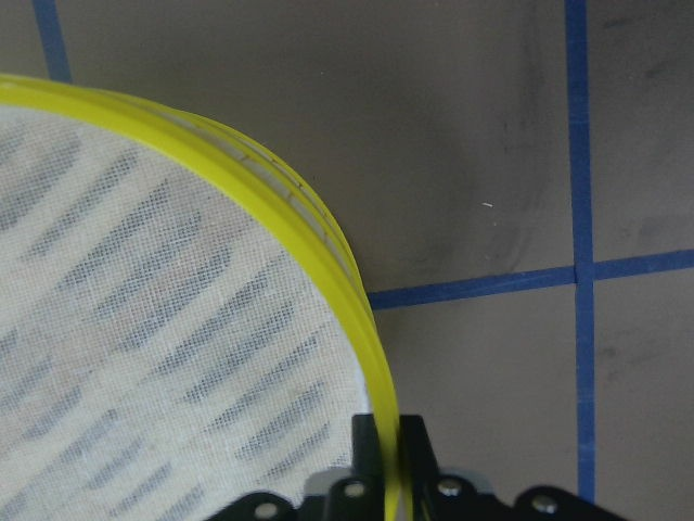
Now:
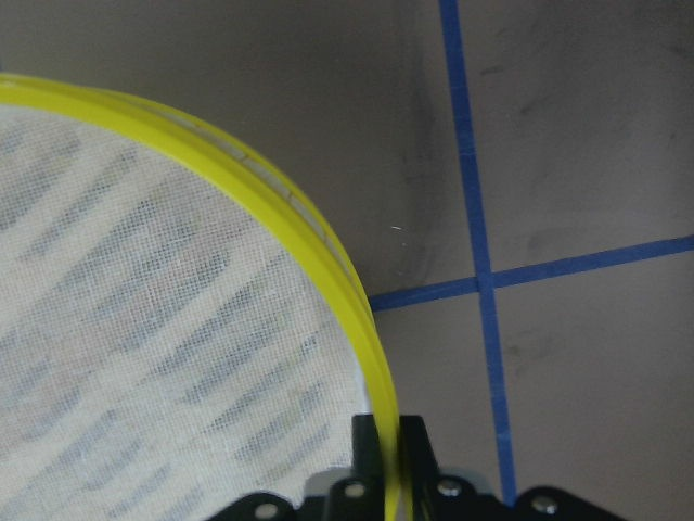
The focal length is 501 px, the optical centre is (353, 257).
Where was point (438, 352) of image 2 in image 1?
[523, 349]
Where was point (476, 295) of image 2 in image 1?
[573, 287]
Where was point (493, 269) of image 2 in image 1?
[596, 258]
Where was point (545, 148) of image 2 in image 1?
[672, 119]
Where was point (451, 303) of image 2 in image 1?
[543, 294]
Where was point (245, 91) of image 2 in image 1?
[326, 35]
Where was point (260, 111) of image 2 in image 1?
[342, 59]
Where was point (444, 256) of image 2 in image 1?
[540, 240]
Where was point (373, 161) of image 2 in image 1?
[468, 124]
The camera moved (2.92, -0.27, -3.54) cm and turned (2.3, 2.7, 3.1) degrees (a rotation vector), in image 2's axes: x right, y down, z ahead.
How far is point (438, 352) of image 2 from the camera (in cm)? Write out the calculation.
In image 1: (523, 349)
Lens distortion: small
Without the rotation = (523, 349) rotated by (-2.3, -2.7, -3.1) degrees = (503, 360)
Shift in x = 503 − 438 = 65 px
Pixels from centre = 503 − 353 = 150 px
Depth = (focal length × move right − pixels from centre × move ahead) / shift = (501 × 2.92 − 150 × (-3.54)) / 65 = (1462.92 − (-531)) / 65 = 1993.92 / 65 = 30.7 cm
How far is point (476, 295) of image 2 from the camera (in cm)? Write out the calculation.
In image 1: (573, 287)
Lens distortion: small
Without the rotation = (573, 287) rotated by (-2.3, -2.7, -3.1) degrees = (548, 295)
Shift in x = 548 − 476 = 72 px
Pixels from centre = 548 − 353 = 195 px
Depth = (focal length × move right − pixels from centre × move ahead) / shift = (501 × 2.92 − 195 × (-3.54)) / 72 = (1462.92 − (-690.3)) / 72 = 2153.22 / 72 = 29.9 cm
